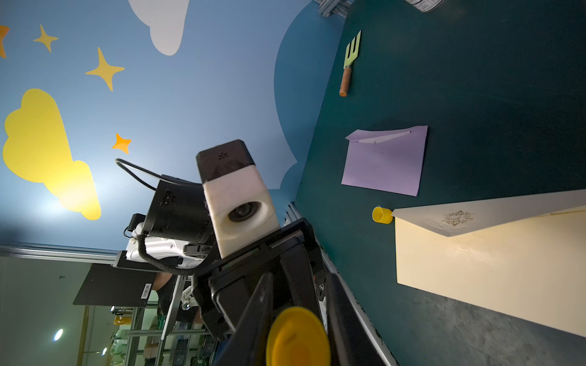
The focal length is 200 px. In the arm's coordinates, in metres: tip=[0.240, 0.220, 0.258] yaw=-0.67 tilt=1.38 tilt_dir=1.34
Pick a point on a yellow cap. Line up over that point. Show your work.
Yellow cap: pixel (298, 345)
Where the gripper would land: (567, 311)
Offset right in the image ~ 0.017 m (measured parallel to the ground, though from here the point appears left of the landing spot)
Offset up in the image ~ -0.018 m
Image right, in the arm's axes = (cos(yaw), sin(yaw)) = (cos(-0.67), sin(-0.67)) = (0.784, -0.621)
Image up, in the arm's axes = (-sin(yaw), cos(yaw)) = (0.621, 0.784)
Move = offset right * image right + offset up * image up = 0.017 * (0.784, -0.621) + (-0.018) * (0.621, 0.784) = (0.002, -0.025) m
Goal = tip + move = (0.240, 0.220) + (0.002, -0.025) = (0.242, 0.195) m
Distance to move = sqrt(0.002**2 + (-0.025)**2) = 0.025 m
Lined up before the move (within 0.02 m)? 0.025 >= 0.02, so no
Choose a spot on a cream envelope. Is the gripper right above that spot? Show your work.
Cream envelope: pixel (497, 254)
Where the gripper would land: (567, 311)
Offset right in the image ~ -0.026 m
Offset up in the image ~ 0.050 m
Image right, in the arm's axes = (cos(yaw), sin(yaw)) = (cos(-0.67), sin(-0.67)) = (0.784, -0.621)
Image up, in the arm's axes = (-sin(yaw), cos(yaw)) = (0.621, 0.784)
Move = offset right * image right + offset up * image up = -0.026 * (0.784, -0.621) + 0.050 * (0.621, 0.784) = (0.011, 0.055) m
Goal = tip + move = (0.240, 0.220) + (0.011, 0.055) = (0.251, 0.275) m
Distance to move = sqrt(0.011**2 + 0.055**2) = 0.056 m
Lined up (within 0.02 m)? 0.056 >= 0.02, so no
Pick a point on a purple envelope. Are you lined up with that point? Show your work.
Purple envelope: pixel (385, 154)
Where the gripper would land: (567, 311)
Offset right in the image ~ -0.113 m
Offset up in the image ~ 0.251 m
Image right, in the arm's axes = (cos(yaw), sin(yaw)) = (cos(-0.67), sin(-0.67)) = (0.784, -0.621)
Image up, in the arm's axes = (-sin(yaw), cos(yaw)) = (0.621, 0.784)
Move = offset right * image right + offset up * image up = -0.113 * (0.784, -0.621) + 0.251 * (0.621, 0.784) = (0.067, 0.267) m
Goal = tip + move = (0.240, 0.220) + (0.067, 0.267) = (0.307, 0.487) m
Distance to move = sqrt(0.067**2 + 0.267**2) = 0.275 m
Lined up (within 0.02 m)? 0.275 >= 0.02, so no
